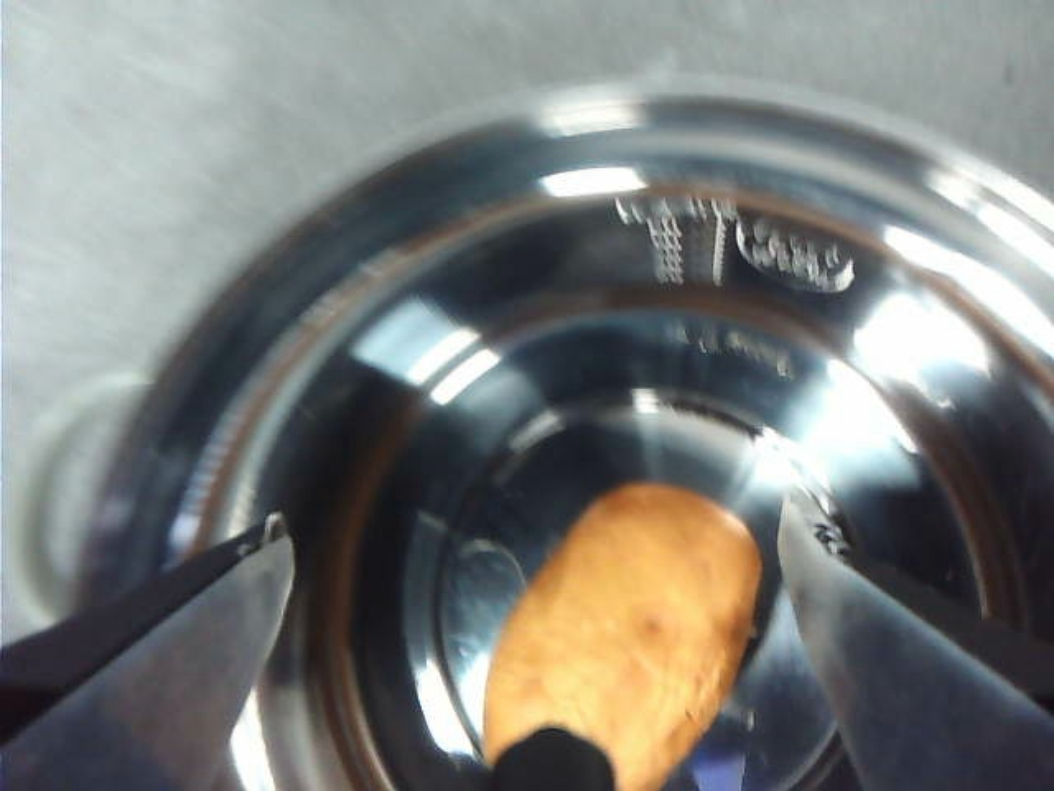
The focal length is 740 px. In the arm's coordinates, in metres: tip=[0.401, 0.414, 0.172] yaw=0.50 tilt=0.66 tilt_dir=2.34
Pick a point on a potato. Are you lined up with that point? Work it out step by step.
Potato: pixel (634, 618)
Spot straight below the gripper: (578, 551)
Offset right in the picture: about 0.014 m
Offset up in the picture: about -0.016 m
Picture right, in the arm's axes = (cos(yaw), sin(yaw)) = (cos(0.50), sin(0.50)) = (0.878, 0.479)
Picture up, in the arm's axes = (-sin(yaw), cos(yaw)) = (-0.479, 0.878)
Move = offset right * picture right + offset up * picture up = 0.014 * (0.878, 0.479) + (-0.016) * (-0.479, 0.878) = (0.020, -0.007) m
Target = tip + move = (0.401, 0.414) + (0.020, -0.007) = (0.421, 0.407) m
Length of the move = sqrt(0.020^2 + (-0.007)^2) = 0.021 m
Lined up (within 0.02 m)? 0.021 >= 0.02, so no
